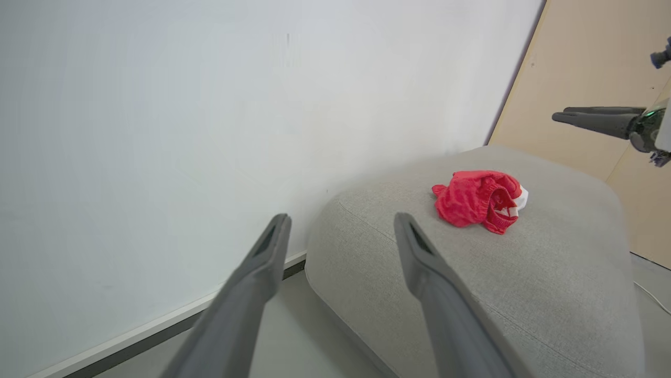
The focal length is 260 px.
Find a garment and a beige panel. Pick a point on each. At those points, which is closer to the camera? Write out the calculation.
Garment: pixel (476, 199), depth ≈ 42.8 cm
Beige panel: pixel (587, 63), depth ≈ 94.4 cm
Comparison: 42.8 < 94.4
Closer: garment
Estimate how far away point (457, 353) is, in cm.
5.4
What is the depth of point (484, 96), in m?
1.177
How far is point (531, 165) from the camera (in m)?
0.785
